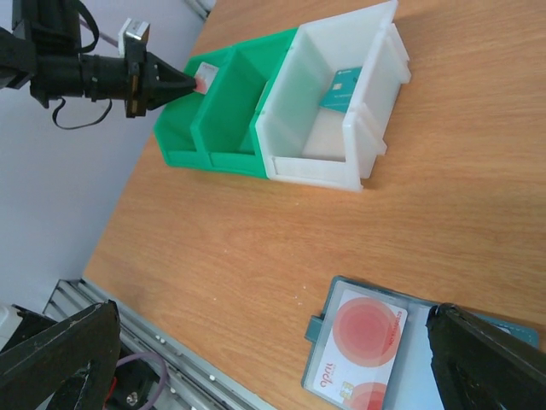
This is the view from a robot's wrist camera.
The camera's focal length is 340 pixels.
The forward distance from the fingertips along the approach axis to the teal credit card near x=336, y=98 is 34.8 cm.
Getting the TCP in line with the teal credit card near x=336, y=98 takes 7.6 cm to the right and 0.9 cm up.
